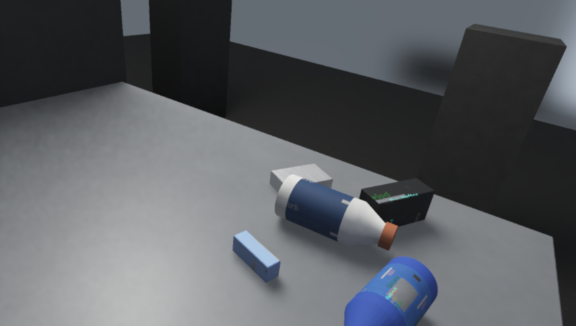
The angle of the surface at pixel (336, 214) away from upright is 38°.
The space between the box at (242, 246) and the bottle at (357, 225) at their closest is 5.4 centimeters.
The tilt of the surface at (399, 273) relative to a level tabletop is 11°.
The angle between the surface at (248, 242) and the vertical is 89°.
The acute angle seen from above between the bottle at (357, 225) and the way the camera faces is 66°.
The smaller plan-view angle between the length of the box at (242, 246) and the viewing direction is 46°.
